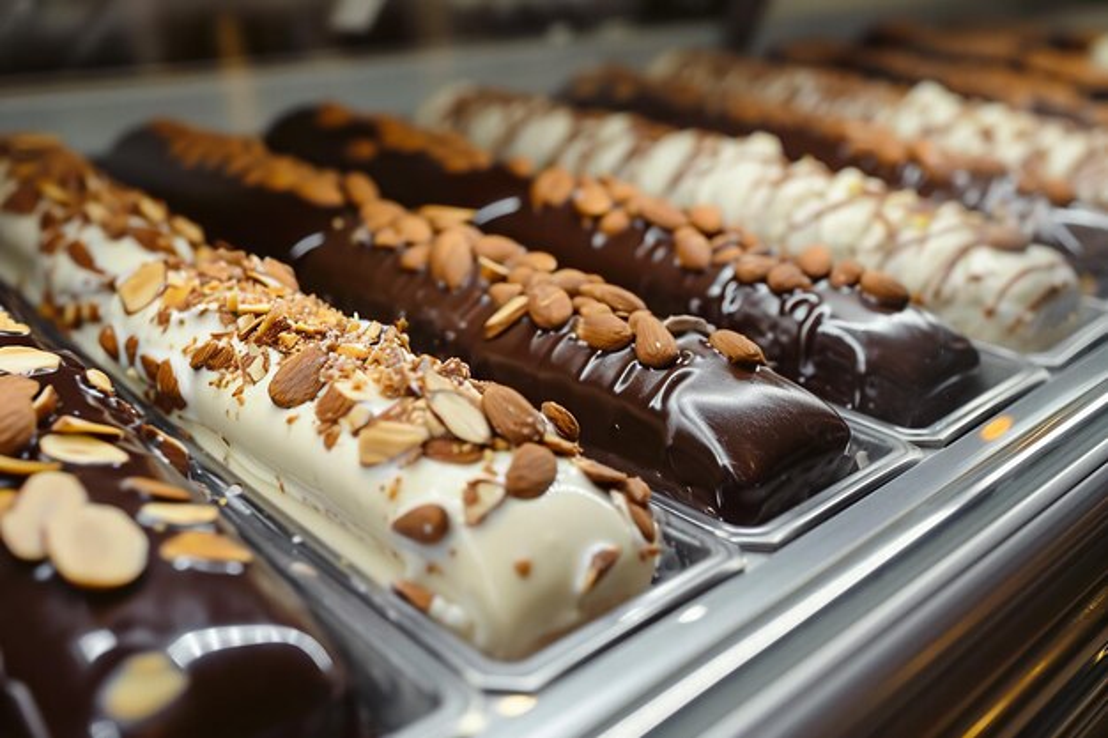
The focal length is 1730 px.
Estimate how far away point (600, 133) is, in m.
0.808
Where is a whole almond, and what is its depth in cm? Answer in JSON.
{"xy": [613, 298], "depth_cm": 55.0}
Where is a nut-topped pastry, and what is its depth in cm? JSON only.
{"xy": [519, 324], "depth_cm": 55.5}
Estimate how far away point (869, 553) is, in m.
0.465
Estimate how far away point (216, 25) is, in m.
0.799
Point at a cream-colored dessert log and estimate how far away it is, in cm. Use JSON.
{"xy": [793, 209], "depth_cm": 70.3}
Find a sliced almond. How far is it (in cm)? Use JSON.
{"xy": [96, 545], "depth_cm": 41.0}
